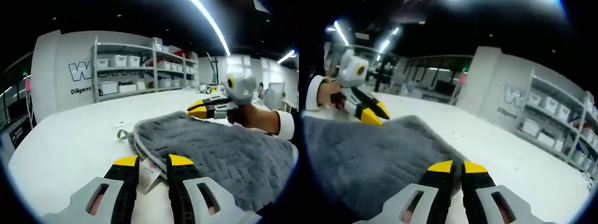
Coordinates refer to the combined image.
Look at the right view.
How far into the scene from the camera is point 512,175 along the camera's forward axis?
0.181 metres

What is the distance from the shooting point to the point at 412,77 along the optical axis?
4.927 metres

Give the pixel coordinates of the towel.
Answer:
(364, 163)

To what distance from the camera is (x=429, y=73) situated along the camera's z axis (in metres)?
4.348

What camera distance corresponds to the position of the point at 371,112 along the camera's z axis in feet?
0.515

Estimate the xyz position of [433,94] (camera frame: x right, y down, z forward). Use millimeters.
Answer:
(-501, -488, 2292)

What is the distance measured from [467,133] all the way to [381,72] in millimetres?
659

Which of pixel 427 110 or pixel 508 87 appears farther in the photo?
pixel 508 87

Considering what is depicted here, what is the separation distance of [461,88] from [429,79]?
7.460 feet

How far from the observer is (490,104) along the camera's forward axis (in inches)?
97.10

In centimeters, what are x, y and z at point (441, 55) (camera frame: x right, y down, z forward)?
(-63.9, -283.9, 401.5)

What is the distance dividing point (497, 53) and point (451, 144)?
297.9cm

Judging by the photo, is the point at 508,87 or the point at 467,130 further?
the point at 508,87

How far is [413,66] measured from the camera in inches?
193.21

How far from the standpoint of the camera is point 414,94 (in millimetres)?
2063

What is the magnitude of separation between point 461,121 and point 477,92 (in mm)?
2249

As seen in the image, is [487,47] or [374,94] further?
[487,47]

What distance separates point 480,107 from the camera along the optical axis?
2608 millimetres
